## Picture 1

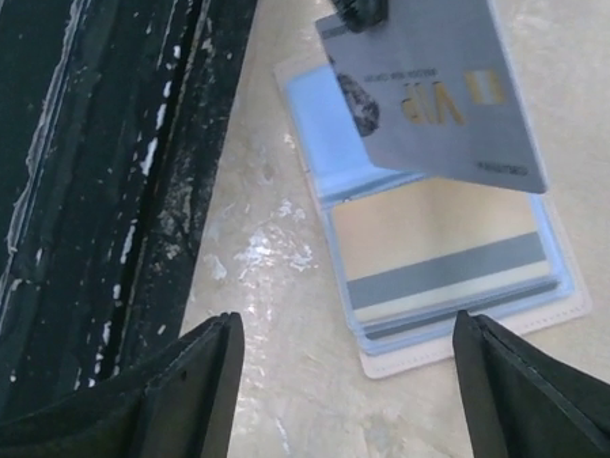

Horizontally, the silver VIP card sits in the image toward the right.
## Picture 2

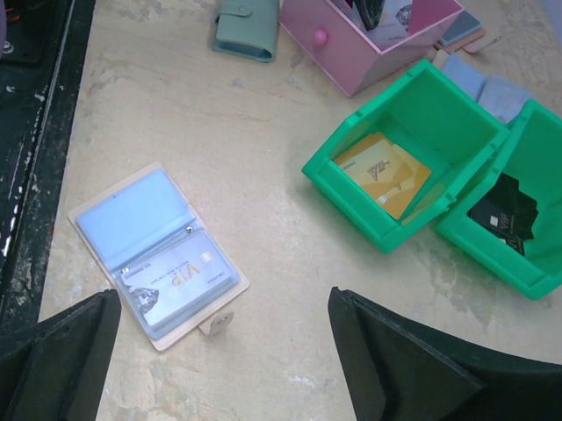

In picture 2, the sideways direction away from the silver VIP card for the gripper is right.
